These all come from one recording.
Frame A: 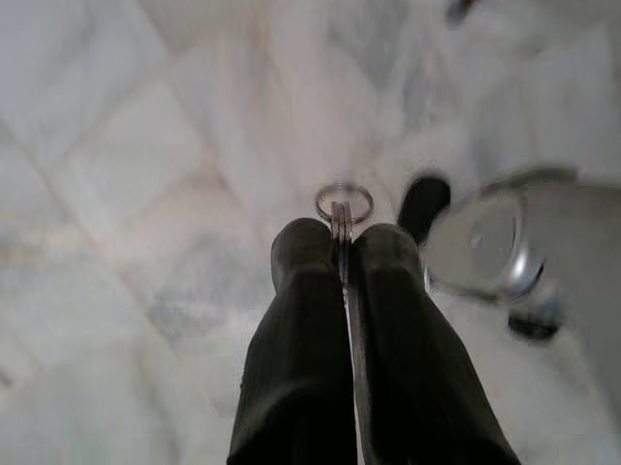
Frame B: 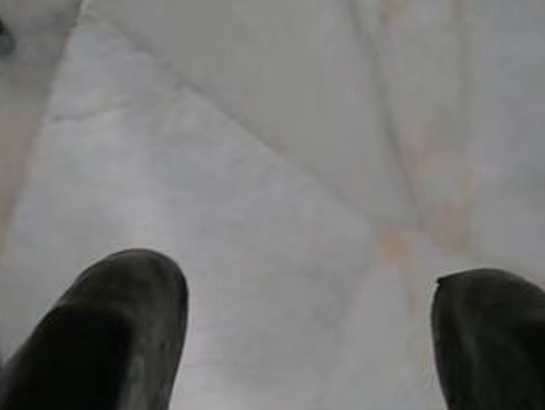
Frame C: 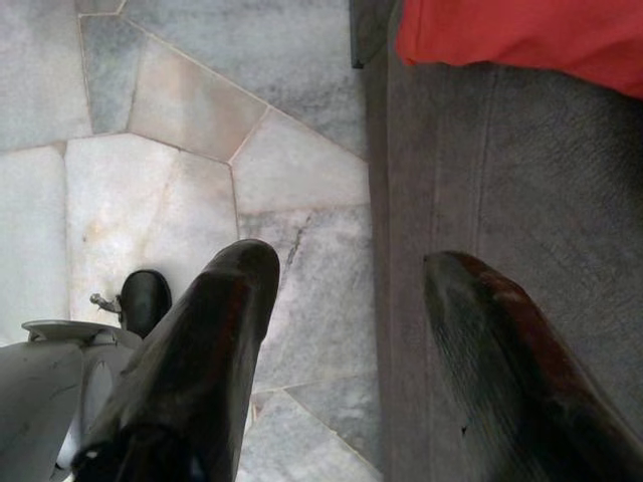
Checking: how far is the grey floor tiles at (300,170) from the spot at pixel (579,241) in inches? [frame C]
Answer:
18.6 inches
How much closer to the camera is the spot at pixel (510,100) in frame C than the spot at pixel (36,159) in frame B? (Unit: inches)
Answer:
13.7 inches
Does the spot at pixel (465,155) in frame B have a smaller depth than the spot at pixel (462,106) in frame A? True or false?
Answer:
false
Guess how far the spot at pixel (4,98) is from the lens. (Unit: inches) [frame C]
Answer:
23.5 inches
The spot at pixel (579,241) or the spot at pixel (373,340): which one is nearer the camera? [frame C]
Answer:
the spot at pixel (579,241)
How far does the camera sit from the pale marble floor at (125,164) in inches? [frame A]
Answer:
26.1 inches
